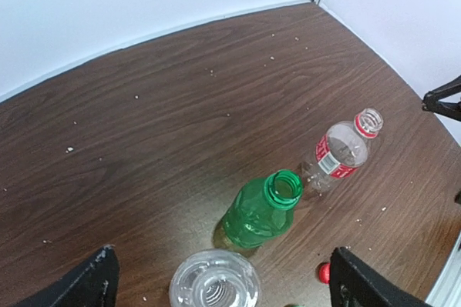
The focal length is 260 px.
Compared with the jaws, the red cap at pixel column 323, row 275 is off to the right.
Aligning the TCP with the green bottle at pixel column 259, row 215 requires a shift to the right.
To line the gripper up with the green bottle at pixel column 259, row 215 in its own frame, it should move 0.031 meters right and 0.068 meters down.
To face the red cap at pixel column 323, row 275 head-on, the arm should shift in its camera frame down.
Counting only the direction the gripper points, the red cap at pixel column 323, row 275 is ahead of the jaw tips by 0.123 meters.
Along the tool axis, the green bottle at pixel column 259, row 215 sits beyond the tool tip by 0.102 meters.
